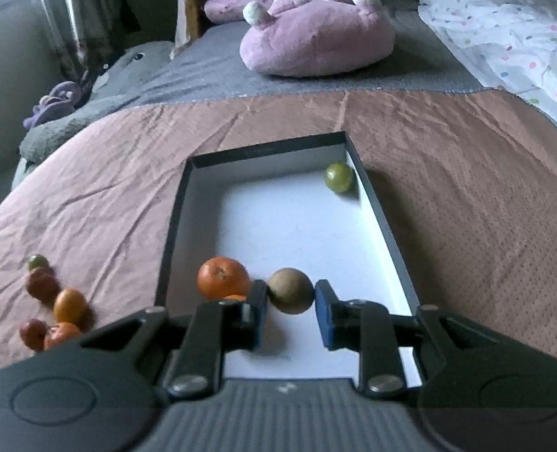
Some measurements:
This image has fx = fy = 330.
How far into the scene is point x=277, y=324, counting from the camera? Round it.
25 centimeters
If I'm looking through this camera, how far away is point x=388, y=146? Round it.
39 centimeters
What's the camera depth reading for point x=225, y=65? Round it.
72 centimeters
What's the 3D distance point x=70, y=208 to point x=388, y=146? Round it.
43 centimeters
